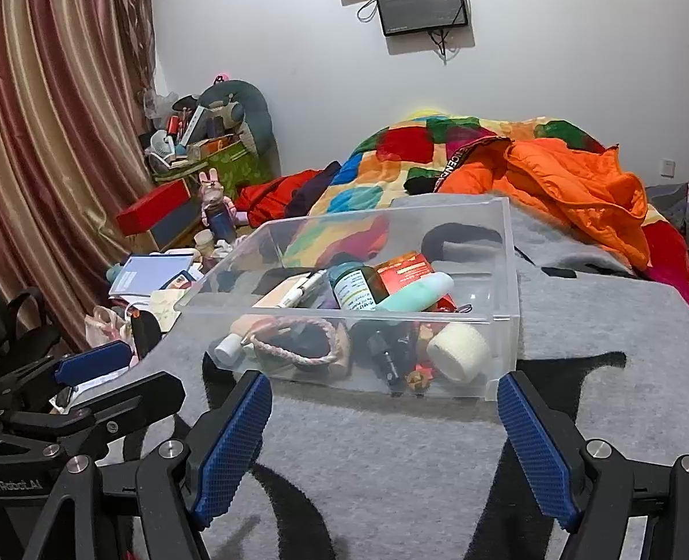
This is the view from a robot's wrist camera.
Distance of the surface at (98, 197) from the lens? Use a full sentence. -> The range from the camera to the surface at (98, 197) is 1545 millimetres.
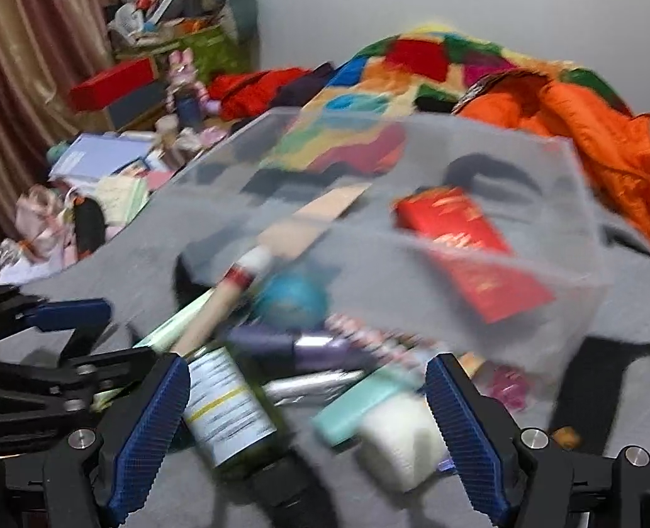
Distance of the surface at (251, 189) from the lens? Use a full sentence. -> The range from the camera to the surface at (251, 189) is 321 millimetres.
